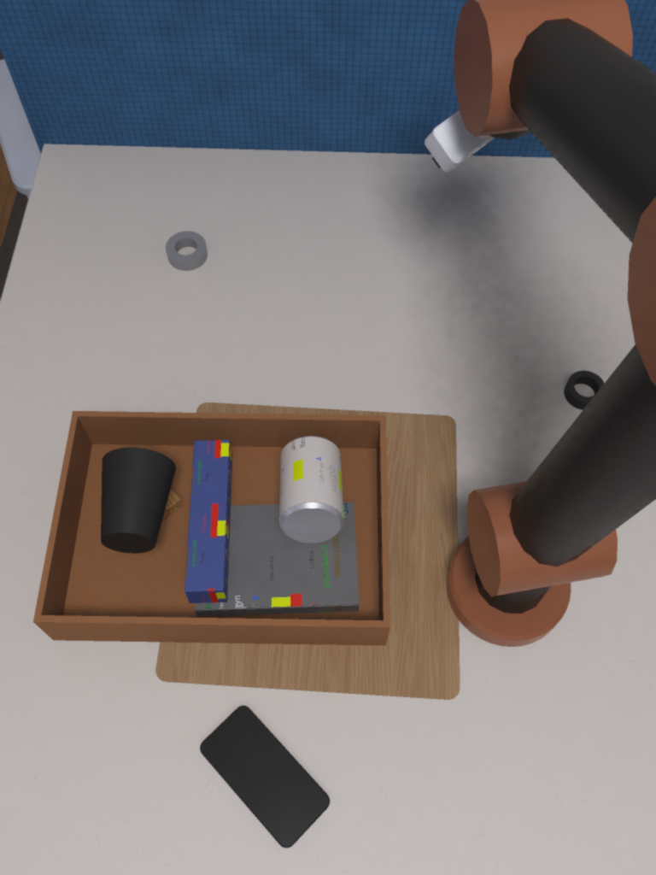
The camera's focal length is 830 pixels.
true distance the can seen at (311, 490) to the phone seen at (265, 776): 30.7 centimetres
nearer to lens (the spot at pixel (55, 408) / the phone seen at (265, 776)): The phone seen at (265, 776)
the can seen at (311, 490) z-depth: 93.1 centimetres
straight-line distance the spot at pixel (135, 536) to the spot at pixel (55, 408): 27.9 centimetres
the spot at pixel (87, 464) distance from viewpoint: 104.3 centimetres
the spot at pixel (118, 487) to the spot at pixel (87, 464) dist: 14.2 centimetres
